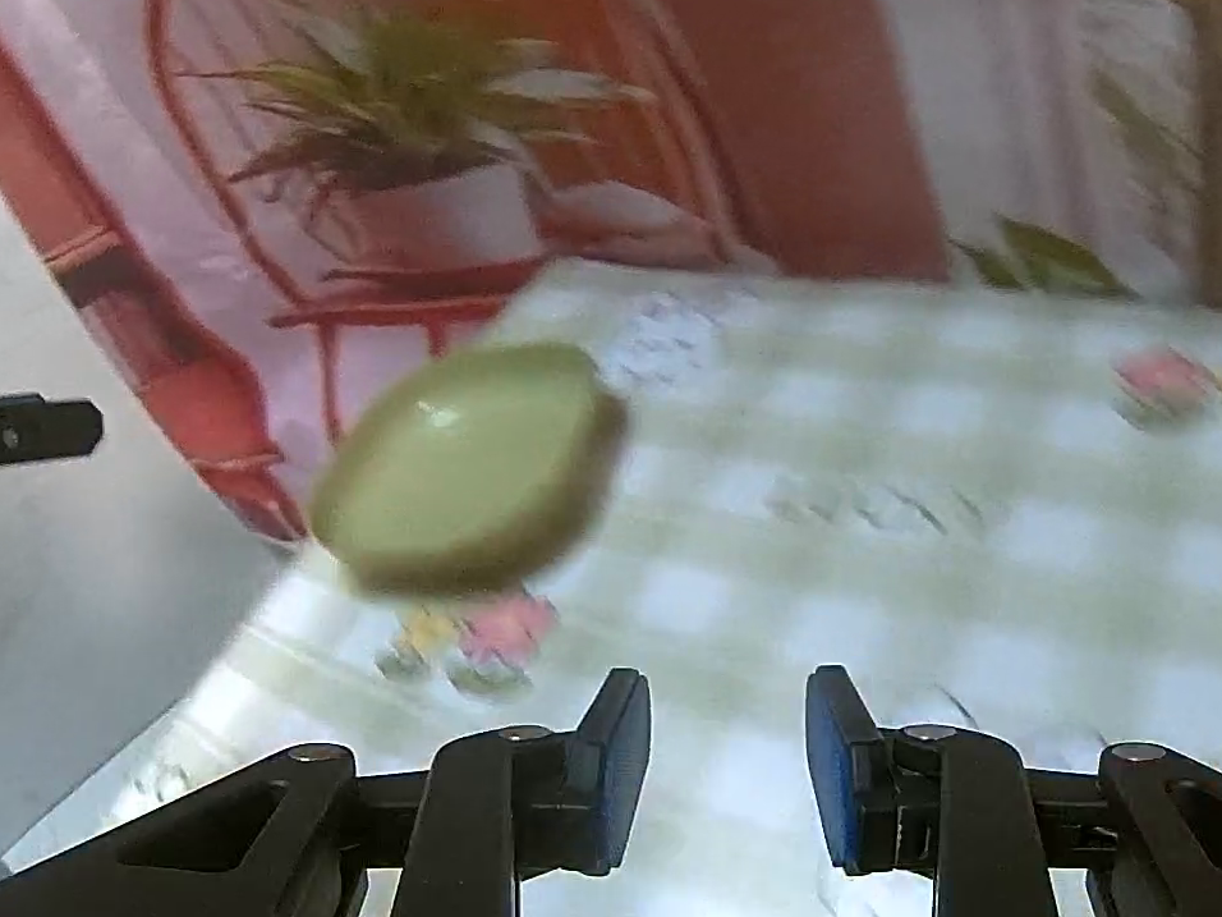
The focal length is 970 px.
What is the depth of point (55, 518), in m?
0.981
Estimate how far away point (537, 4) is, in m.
0.476
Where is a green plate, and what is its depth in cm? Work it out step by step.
Pixel: (474, 468)
Endpoints: (339, 558), (604, 390)
Span in the image = sqrt((604 - 339)**2 + (558 - 390)**2) = 314 px
Physical span ~ 15.8 cm
Depth = focal length * physical span / span in the image = 970 * 15.8 / 314 = 48.8 cm
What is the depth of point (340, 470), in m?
0.487
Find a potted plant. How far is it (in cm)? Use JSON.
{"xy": [418, 117], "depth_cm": 56.8}
